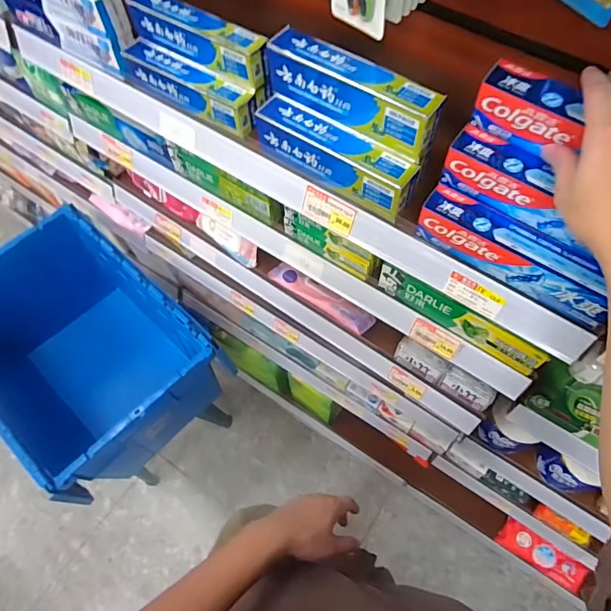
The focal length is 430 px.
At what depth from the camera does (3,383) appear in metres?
1.33

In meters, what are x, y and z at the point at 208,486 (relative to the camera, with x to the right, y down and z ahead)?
(-0.373, 0.712, 1.681)

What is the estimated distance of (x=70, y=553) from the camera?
1.62 m

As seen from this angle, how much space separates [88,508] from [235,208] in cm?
151.5

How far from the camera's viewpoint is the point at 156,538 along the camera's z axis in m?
1.60

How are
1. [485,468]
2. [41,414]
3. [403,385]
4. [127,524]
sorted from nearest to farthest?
[403,385] < [485,468] < [41,414] < [127,524]

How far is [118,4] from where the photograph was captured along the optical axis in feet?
1.82

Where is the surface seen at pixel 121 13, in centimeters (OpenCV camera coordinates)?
(-22.5, -36.1, 56.3)

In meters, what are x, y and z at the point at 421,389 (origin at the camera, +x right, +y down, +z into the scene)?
(0.207, 0.147, 0.733)

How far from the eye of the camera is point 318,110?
484 mm

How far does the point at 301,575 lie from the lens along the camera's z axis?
0.52 metres

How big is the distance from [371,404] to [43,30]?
0.99m

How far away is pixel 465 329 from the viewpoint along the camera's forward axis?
1.824ft

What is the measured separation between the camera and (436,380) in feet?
2.31

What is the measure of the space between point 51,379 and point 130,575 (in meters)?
0.77

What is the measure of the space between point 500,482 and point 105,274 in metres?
1.42

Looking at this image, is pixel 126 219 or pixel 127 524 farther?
pixel 127 524

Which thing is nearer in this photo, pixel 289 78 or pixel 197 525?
pixel 289 78

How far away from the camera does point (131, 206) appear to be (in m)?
1.01

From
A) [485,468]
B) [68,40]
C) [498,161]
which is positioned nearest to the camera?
[498,161]

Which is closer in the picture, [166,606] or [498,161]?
[498,161]

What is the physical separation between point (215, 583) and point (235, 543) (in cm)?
4.7

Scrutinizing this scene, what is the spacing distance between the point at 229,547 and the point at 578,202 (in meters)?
0.51
